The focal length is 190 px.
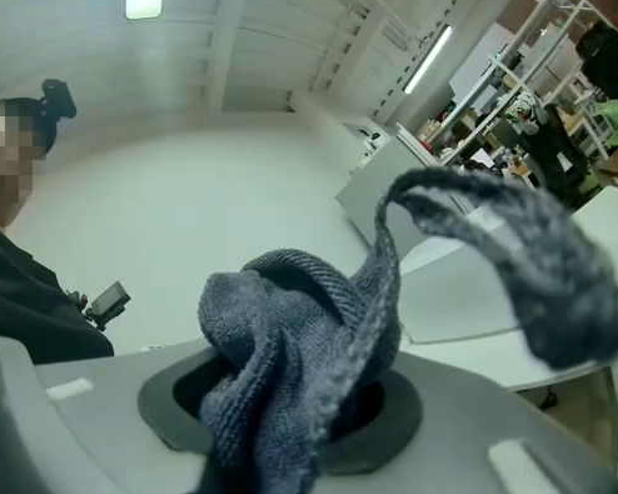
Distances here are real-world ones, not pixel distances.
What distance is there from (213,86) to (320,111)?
1.052m

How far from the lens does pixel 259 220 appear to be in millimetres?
1032

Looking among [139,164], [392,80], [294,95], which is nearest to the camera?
[139,164]

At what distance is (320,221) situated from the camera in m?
1.227

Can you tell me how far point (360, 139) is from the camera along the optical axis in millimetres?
1623

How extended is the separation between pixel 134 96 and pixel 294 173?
1509 mm

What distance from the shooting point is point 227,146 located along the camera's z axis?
1.214 m

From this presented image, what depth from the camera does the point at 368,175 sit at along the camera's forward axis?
1.008m

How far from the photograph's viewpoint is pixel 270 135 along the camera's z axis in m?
1.506

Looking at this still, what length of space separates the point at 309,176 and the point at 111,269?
4.511 ft

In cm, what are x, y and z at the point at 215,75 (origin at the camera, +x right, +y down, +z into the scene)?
(-69.8, -137.1, 106.6)

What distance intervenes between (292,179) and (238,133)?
25.42 inches

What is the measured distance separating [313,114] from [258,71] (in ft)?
2.319

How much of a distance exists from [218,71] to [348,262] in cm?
174.7

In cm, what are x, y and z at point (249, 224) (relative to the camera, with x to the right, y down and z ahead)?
(-32.3, -12.3, 99.1)

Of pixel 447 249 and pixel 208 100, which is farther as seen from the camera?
pixel 208 100

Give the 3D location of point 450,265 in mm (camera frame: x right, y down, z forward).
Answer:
(349, 47, 416)

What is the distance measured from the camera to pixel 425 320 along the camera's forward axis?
52.5 cm

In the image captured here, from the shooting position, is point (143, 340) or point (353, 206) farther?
point (353, 206)

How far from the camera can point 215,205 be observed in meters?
0.954

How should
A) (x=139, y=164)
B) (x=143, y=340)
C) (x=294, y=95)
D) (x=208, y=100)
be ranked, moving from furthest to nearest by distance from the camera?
(x=294, y=95) → (x=208, y=100) → (x=139, y=164) → (x=143, y=340)

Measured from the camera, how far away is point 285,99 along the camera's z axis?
1877mm

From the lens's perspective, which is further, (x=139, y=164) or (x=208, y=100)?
(x=208, y=100)
